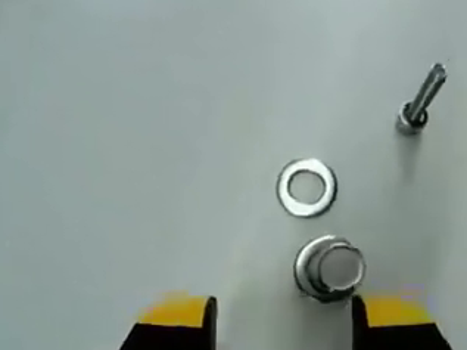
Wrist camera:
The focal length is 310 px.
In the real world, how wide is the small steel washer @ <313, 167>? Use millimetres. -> Roughly 38 mm.
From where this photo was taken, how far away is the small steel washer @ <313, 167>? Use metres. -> Somewhere near 0.197 m.
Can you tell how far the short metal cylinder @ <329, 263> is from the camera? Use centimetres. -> I'd say 11.4 cm.
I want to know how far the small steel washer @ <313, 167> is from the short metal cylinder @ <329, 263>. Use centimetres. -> approx 9.0 cm
